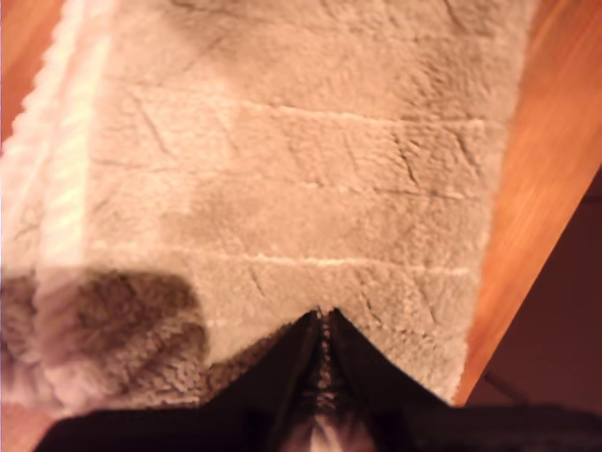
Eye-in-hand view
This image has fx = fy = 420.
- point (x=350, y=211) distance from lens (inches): 5
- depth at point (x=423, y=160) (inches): 5
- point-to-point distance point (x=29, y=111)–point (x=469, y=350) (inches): 6
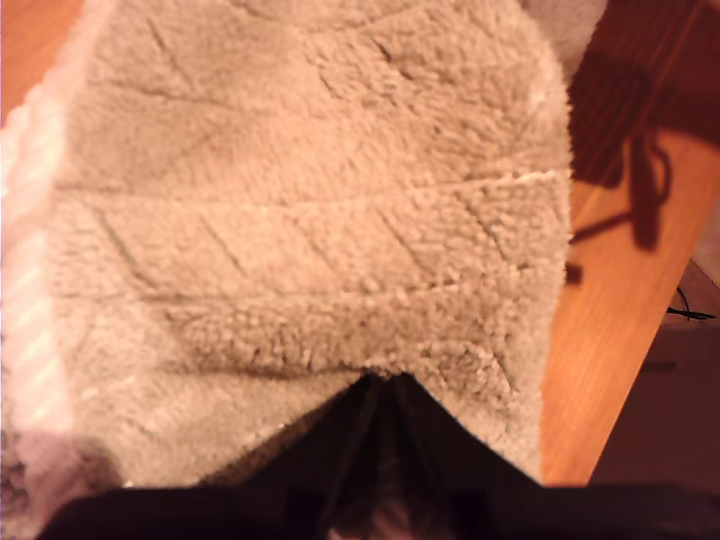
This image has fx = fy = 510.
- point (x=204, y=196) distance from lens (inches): 5
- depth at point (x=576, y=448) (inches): 6
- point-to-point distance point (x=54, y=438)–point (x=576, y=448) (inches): 6
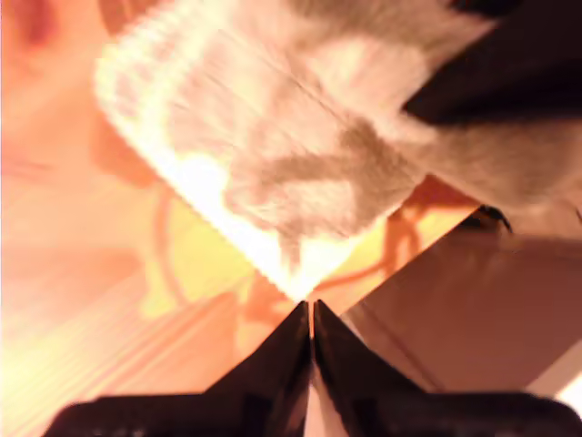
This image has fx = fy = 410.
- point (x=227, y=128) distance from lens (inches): 8
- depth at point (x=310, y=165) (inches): 8
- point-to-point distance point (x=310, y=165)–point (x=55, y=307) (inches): 6
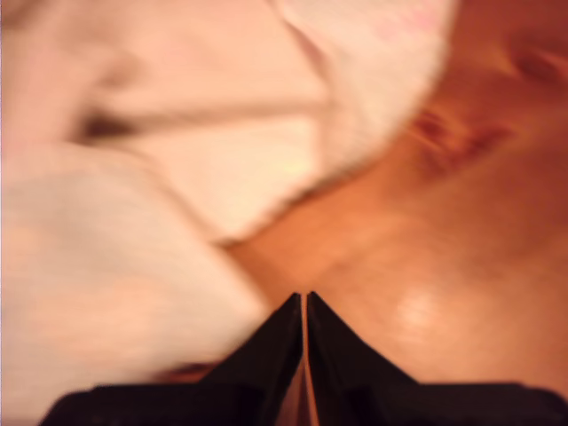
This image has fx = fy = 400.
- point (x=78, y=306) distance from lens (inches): 5
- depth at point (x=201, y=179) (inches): 6
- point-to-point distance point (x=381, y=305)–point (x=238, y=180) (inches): 3
